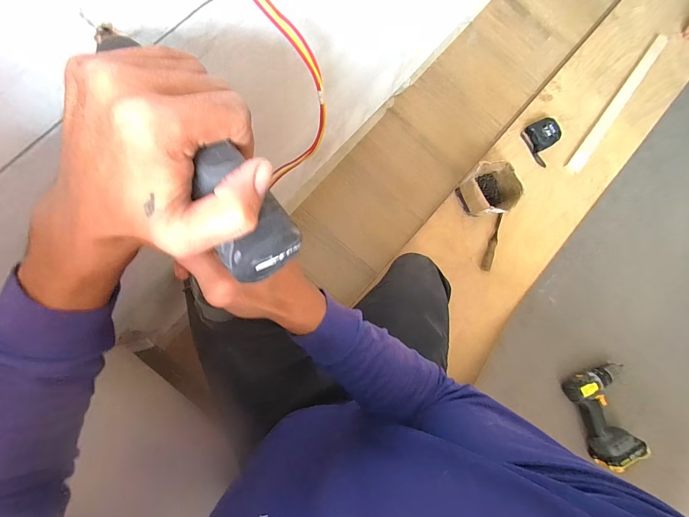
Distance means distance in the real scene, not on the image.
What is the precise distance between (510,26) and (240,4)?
41.87 inches

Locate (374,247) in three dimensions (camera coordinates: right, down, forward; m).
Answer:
(0.083, -0.029, 0.871)

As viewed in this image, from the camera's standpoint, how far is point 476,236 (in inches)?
34.38

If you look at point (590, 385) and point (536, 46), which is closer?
point (590, 385)

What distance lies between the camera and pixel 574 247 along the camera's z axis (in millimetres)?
966

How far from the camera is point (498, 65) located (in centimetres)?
98.2

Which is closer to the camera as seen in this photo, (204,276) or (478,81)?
(204,276)

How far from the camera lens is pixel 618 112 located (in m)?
0.96

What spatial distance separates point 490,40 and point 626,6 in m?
0.50

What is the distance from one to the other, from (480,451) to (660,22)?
59.71 inches

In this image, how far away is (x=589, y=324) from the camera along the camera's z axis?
89.5 centimetres

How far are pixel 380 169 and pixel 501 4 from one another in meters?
0.68

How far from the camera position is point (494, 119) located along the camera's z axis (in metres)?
0.96

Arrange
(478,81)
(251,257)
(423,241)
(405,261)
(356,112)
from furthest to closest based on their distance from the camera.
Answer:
(478,81)
(423,241)
(356,112)
(405,261)
(251,257)

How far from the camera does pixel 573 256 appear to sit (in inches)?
37.94

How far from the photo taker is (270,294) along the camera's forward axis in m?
0.23

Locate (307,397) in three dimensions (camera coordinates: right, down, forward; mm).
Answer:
(-60, 226, 518)

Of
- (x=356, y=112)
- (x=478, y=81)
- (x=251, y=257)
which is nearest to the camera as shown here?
(x=251, y=257)

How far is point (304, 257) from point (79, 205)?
26.86 inches

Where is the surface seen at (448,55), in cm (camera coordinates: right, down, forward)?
(31.4, -61.2, 95.9)

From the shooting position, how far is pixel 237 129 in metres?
0.18

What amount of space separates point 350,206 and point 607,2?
1115 millimetres

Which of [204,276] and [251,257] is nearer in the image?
[251,257]
